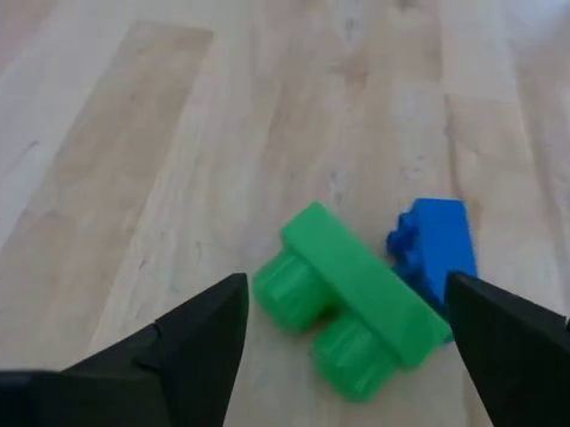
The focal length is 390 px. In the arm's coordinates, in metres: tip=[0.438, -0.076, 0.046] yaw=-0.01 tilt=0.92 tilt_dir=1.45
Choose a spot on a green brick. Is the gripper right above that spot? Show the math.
Green brick: pixel (341, 301)
Spot straight below the gripper: (324, 321)
Gap right in the picture ≈ 0.005 m
Gap up in the picture ≈ 0.004 m
Picture right, in the arm's axes = (cos(yaw), sin(yaw)) = (cos(-0.01), sin(-0.01)) = (1.000, -0.010)
Picture up, in the arm's axes = (-sin(yaw), cos(yaw)) = (0.010, 1.000)
Move = gap right × picture right + gap up × picture up = 0.005 × (1.000, -0.010) + 0.004 × (0.010, 1.000) = (0.005, 0.004) m
New position = tip + move = (0.438, -0.076) + (0.005, 0.004) = (0.443, -0.072) m
Length of the move = √(0.005² + 0.004²) = 0.006 m
Lined up (within 0.02 m)? 0.006 < 0.02, so yes
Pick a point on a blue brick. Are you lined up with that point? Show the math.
Blue brick: pixel (437, 248)
Spot straight below the gripper: (324, 321)
Gap right in the picture ≈ 0.038 m
Gap up in the picture ≈ 0.019 m
Picture right, in the arm's axes = (cos(yaw), sin(yaw)) = (cos(-0.01), sin(-0.01)) = (1.000, -0.010)
Picture up, in the arm's axes = (-sin(yaw), cos(yaw)) = (0.010, 1.000)
Move = gap right × picture right + gap up × picture up = 0.038 × (1.000, -0.010) + 0.019 × (0.010, 1.000) = (0.038, 0.019) m
New position = tip + move = (0.438, -0.076) + (0.038, 0.019) = (0.476, -0.057) m
Length of the move = √(0.038² + 0.019²) = 0.042 m
Lined up (within 0.02 m)? 0.042 ≥ 0.02, so no
